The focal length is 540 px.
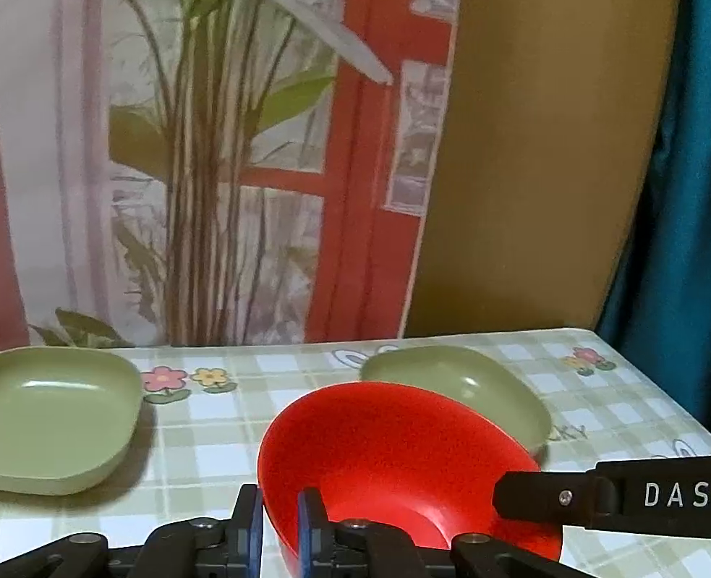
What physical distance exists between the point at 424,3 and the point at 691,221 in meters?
0.409

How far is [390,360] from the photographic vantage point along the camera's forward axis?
1.528 ft

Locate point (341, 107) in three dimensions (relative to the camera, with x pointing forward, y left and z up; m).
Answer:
(0.463, 0.008, 0.162)

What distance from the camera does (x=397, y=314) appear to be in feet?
1.916

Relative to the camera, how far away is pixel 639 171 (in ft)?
1.989

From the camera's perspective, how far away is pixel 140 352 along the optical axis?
0.469 m

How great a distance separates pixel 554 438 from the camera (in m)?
0.446

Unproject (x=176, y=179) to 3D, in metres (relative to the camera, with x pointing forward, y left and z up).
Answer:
(0.443, 0.152, 0.098)

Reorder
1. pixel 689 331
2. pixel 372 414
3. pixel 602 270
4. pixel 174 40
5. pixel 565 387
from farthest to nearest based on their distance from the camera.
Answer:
pixel 602 270 → pixel 689 331 → pixel 565 387 → pixel 174 40 → pixel 372 414

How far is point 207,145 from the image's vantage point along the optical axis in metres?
0.436

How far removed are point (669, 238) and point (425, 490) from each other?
1.828ft

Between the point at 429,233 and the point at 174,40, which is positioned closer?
the point at 174,40

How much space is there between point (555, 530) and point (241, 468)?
242 millimetres

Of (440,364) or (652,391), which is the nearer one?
(440,364)

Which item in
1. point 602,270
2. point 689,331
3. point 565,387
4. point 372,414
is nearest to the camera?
point 372,414

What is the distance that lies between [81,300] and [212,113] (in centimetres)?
22.0

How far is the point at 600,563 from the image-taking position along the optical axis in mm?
321

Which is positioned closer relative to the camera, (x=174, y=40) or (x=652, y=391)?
(x=174, y=40)

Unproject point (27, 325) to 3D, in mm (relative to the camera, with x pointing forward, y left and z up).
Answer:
(461, 321, -28)

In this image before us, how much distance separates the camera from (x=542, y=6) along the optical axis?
1.619 ft

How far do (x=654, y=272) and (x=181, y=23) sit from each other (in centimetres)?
60.5

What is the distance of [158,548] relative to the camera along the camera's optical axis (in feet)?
0.264

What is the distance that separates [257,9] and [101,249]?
0.831ft
